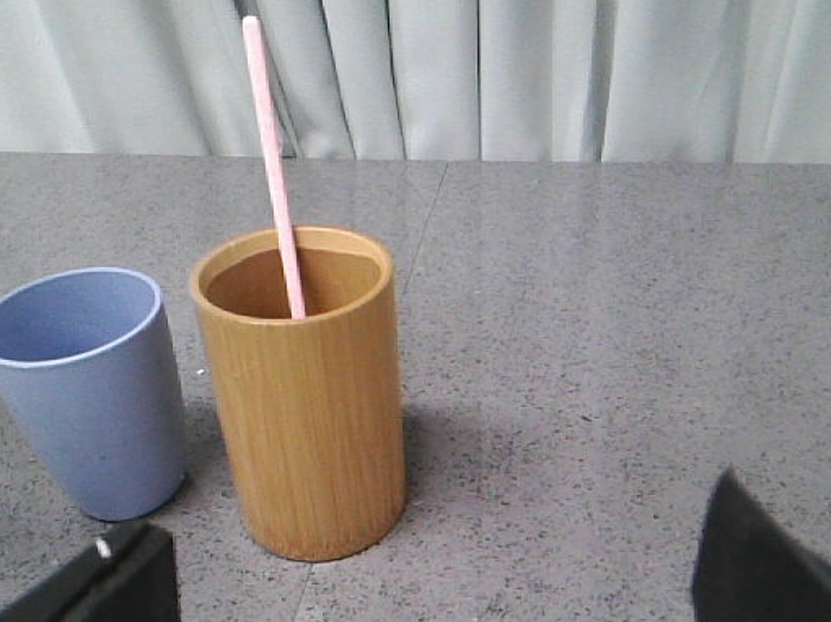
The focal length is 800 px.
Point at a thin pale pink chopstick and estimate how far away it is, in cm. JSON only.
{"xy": [271, 166], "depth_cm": 34.1}
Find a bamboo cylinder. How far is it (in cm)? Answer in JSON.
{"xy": [310, 393], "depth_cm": 31.1}
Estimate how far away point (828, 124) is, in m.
0.675
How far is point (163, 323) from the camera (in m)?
0.360
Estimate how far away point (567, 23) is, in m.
0.675
